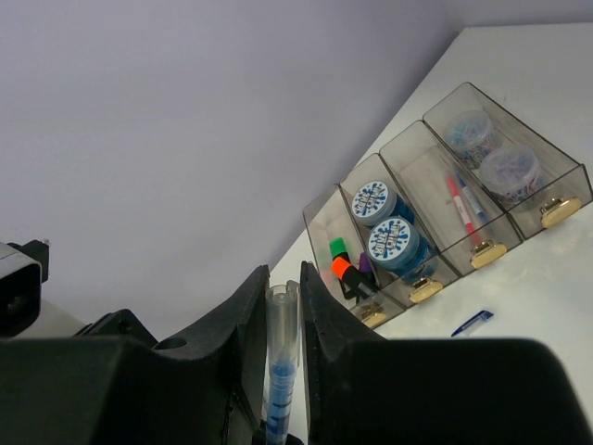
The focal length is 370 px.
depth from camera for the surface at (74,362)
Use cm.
3.2
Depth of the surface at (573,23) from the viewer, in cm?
51.4
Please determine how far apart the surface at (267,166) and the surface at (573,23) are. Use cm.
49.4
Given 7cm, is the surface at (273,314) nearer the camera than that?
no
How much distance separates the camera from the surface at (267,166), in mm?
630
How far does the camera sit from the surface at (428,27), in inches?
26.2
